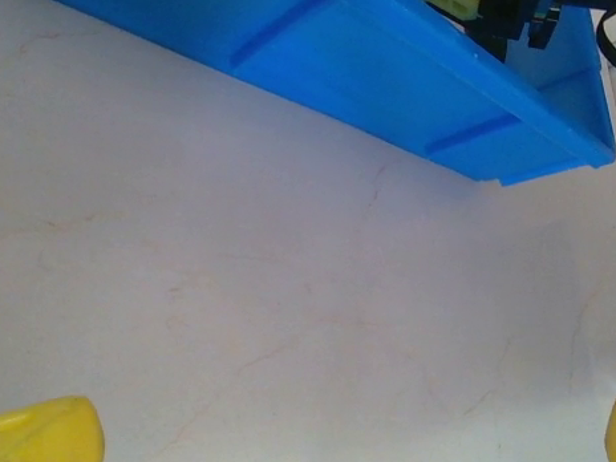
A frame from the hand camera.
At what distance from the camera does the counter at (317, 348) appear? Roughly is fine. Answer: around 25 cm
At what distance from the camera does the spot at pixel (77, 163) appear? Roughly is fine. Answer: around 20 cm
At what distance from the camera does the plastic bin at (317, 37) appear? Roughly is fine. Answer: around 22 cm
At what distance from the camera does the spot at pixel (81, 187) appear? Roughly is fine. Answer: around 20 cm
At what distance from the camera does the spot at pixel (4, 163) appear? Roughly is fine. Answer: around 18 cm
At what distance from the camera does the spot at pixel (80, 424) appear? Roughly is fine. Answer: around 9 cm
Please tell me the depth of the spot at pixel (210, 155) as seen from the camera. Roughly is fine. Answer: around 24 cm
